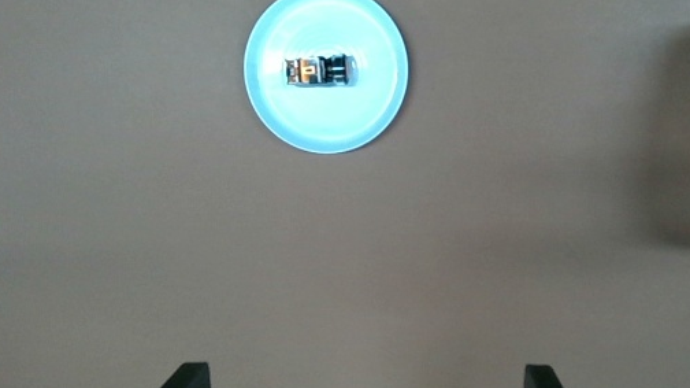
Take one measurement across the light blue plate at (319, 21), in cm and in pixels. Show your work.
True size ≈ 18.5 cm
Edge pixels: (244, 69), (407, 69)
Size in the image = 407 - 244 = 163 px
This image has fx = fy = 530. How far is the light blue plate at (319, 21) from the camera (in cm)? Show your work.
Distance = focal length * true size / size in the image = 530 * 18.5 / 163 = 60.2 cm
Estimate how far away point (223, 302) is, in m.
0.666
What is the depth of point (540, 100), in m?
0.604
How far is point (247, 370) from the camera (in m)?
0.681
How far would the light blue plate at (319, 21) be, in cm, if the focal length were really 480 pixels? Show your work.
Distance = focal length * true size / size in the image = 480 * 18.5 / 163 = 54.5 cm
